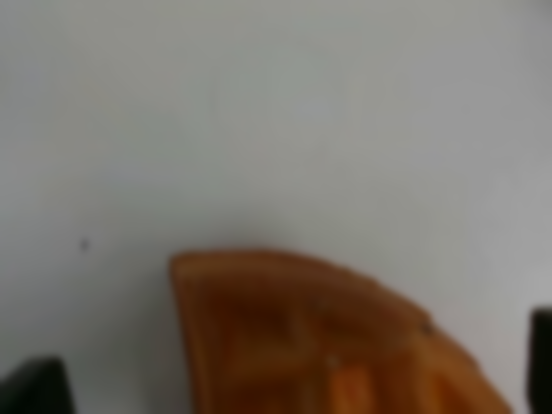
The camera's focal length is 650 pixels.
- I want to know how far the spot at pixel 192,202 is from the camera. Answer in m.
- 0.168 m
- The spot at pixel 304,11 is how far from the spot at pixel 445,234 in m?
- 0.069 m
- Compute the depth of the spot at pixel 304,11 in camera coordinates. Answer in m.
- 0.167 m
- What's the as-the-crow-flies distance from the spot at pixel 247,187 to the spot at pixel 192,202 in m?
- 0.015 m
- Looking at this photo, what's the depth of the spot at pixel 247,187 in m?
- 0.169 m
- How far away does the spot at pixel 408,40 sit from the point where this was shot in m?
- 0.170 m
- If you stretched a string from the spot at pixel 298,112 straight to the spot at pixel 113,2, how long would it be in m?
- 0.054 m
